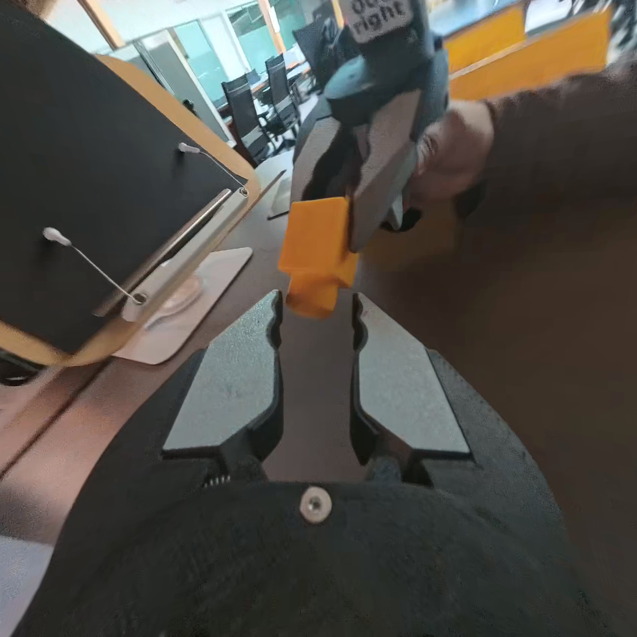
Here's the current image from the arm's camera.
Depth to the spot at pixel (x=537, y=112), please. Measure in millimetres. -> 211 mm from the camera.
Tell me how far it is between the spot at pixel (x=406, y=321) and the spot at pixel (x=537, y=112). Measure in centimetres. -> Somewhere around 19.3 cm.
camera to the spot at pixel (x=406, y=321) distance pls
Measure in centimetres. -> I'd estimate 22.6 cm.
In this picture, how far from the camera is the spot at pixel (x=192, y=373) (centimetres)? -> Estimated at 8.4 cm.
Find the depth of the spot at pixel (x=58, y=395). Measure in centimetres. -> The depth is 37.0 cm.
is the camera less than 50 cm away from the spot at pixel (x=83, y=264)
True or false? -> True
